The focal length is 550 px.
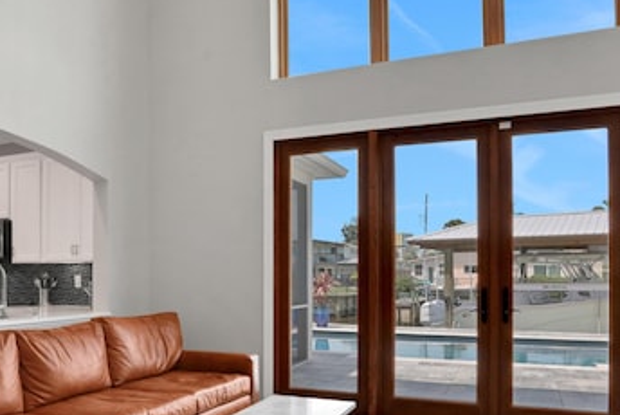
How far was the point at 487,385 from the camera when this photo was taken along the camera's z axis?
4.15m

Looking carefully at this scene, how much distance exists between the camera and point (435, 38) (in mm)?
4750

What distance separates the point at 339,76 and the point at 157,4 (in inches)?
81.8

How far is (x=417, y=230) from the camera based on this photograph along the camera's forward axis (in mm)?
4526

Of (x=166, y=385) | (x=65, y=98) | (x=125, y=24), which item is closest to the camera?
(x=166, y=385)

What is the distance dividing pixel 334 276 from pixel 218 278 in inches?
42.0

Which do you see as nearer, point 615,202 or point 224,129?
point 615,202

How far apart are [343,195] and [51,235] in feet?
10.5

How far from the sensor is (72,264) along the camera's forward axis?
5.88 m

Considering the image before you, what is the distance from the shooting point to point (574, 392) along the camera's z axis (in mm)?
4014

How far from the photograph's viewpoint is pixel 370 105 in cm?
471

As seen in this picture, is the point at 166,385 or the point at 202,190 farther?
the point at 202,190

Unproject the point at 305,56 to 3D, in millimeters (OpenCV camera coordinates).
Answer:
(-61, -1314, 5124)

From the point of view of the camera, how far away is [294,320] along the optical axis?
481cm

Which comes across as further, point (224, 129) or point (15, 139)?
point (224, 129)

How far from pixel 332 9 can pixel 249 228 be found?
206 cm

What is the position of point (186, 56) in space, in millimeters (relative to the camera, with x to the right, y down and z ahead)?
(-1190, -1409, 5361)

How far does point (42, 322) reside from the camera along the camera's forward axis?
3.88m

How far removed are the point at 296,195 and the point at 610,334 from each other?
2600 mm

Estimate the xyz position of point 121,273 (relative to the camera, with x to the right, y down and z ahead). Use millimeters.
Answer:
(-1720, 602, 4851)

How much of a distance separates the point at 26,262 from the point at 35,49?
2699mm

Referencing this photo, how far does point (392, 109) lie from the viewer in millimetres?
4649

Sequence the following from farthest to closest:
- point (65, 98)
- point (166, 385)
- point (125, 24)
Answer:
point (125, 24) → point (65, 98) → point (166, 385)
